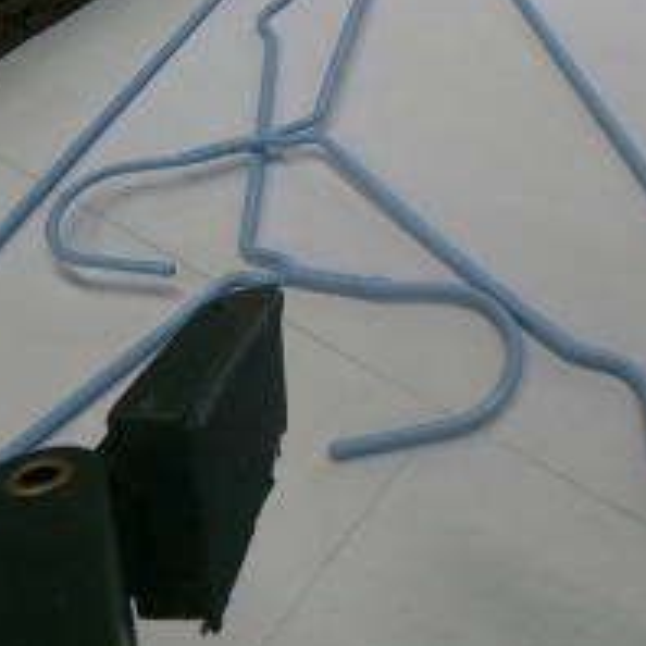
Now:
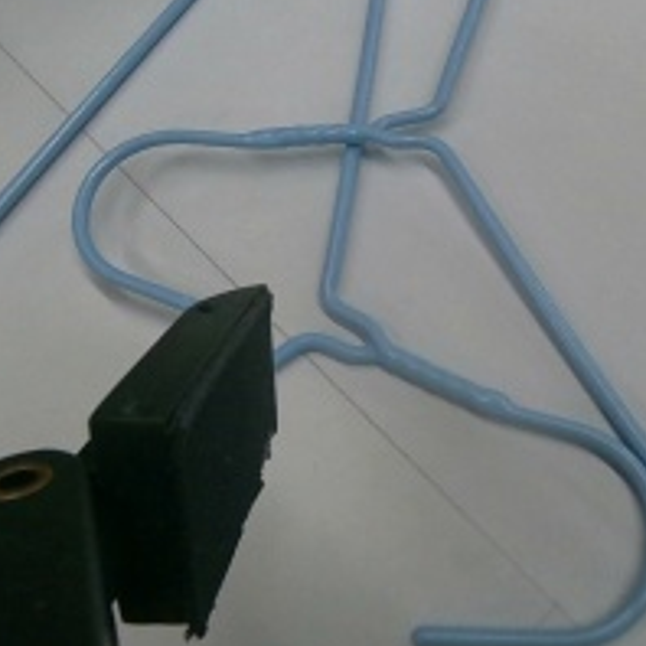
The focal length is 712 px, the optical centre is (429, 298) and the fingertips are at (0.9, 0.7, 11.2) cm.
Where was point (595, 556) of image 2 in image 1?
[469, 369]
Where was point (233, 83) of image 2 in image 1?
[164, 135]
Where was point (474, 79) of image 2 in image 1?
[346, 97]
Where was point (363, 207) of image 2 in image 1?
[269, 191]
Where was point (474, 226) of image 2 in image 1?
[354, 185]
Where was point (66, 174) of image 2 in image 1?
[41, 216]
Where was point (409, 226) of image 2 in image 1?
[306, 196]
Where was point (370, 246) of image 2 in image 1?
[276, 212]
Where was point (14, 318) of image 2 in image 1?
[4, 314]
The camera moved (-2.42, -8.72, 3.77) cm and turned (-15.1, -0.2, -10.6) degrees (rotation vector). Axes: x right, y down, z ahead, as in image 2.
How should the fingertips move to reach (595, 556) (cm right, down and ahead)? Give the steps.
In image 1: (469, 369)
Lens distortion: small
With the camera's turn undone = (469, 369) rotated by (15.1, 0.2, 10.6) degrees = (475, 188)
Parallax in y = 188 − 556 = -368 px
Pixels from centre = 188 − 298 = -110 px
Depth = (focal length × move down − pixels from centre × move ahead) / parallax = (712 × (-8.72) − (-110) × 3.77) / (-368) = (-6208.64 − (-414.7)) / (-368) = -5793.94 / (-368) = 15.7 cm
Right of the camera = (x − centre x) × depth / focal length = (595 − 429) × 15.7 / 712 = 3.7 cm
Down from the camera = (y − centre y) × depth / focal length = (556 − 298) × 15.7 / 712 = 5.7 cm
From the fingertips = (right, down, depth) − fingertips = (3.7, 5.7, 15.7) − (0.9, 0.7, 11.2) = (2.8, 5.0, 4.5) cm
Between the fingers? no
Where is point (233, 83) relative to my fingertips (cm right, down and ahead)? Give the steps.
In image 1: (164, 135)
Lens distortion: small
With the camera's turn undone = (164, 135) rotated by (15.1, 0.2, 10.6) degrees = (194, -133)
Parallax in y = -133 − 83 = -216 px
Pixels from centre = -133 − 298 = -431 px
Depth = (focal length × move down − pixels from centre × move ahead) / parallax = (712 × (-8.72) − (-431) × 3.77) / (-216) = (-6208.64 − (-1624.87)) / (-216) = -4583.77 / (-216) = 21.2 cm
Right of the camera = (x − centre x) × depth / focal length = (233 − 429) × 21.2 / 712 = -5.8 cm
Down from the camera = (y − centre y) × depth / focal length = (83 − 298) × 21.2 / 712 = -6.4 cm
From the fingertips = (right, down, depth) − fingertips = (-5.8, -6.4, 21.2) − (0.9, 0.7, 11.2) = (-6.7, -7.1, 10.0) cm
Between the fingers? no
